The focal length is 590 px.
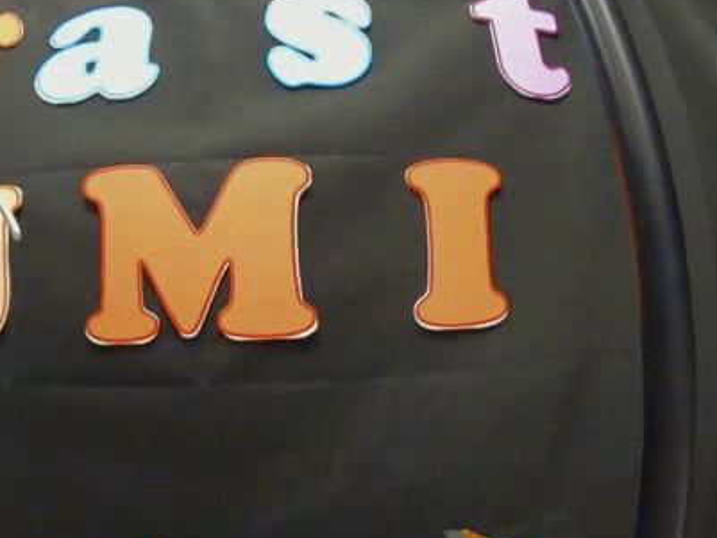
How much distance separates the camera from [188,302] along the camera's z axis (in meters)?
0.852

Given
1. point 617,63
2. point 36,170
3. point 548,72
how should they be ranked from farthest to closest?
point 548,72 → point 36,170 → point 617,63

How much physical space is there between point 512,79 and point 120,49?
2.314ft

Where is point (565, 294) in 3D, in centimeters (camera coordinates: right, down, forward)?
(35.9, 4.4, 94.2)

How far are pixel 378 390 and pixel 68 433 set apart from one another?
0.516 meters

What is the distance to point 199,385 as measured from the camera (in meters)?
0.848

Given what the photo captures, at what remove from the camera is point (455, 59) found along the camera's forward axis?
966 mm

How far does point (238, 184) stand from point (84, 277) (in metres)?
0.300

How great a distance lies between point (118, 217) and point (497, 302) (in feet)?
2.079

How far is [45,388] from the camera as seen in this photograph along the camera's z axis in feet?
2.672

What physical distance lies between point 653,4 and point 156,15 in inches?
40.75

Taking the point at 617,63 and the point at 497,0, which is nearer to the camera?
the point at 617,63

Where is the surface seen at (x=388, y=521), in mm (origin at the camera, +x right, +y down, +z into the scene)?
(61, 472, 869)

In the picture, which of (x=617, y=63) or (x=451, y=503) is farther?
(x=451, y=503)

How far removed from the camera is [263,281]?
872mm

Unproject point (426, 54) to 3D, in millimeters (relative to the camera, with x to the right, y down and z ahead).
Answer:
(130, -436, 961)

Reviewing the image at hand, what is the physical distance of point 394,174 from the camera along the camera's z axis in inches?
36.34

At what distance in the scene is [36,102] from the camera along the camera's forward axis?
85.9 cm

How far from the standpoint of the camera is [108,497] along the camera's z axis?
2.668 feet

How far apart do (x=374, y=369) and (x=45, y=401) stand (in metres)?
0.545

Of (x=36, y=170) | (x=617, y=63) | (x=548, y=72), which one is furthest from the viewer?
(x=548, y=72)

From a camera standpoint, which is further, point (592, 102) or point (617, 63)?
point (592, 102)

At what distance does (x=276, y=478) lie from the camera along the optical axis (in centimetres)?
85.2
